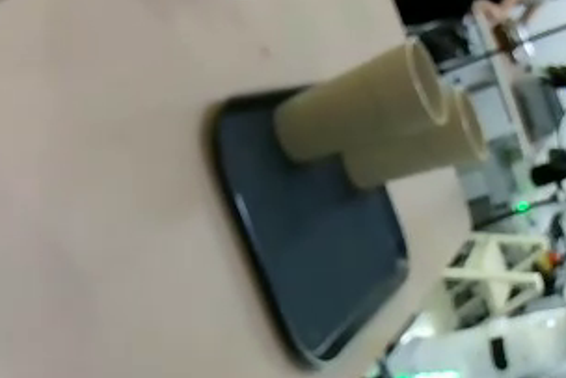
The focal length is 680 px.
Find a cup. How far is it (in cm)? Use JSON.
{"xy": [393, 95], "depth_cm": 61.8}
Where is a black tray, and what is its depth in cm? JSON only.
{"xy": [323, 237], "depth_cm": 70.5}
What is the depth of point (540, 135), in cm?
252.2
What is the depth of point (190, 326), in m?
0.482
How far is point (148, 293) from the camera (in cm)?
45.2
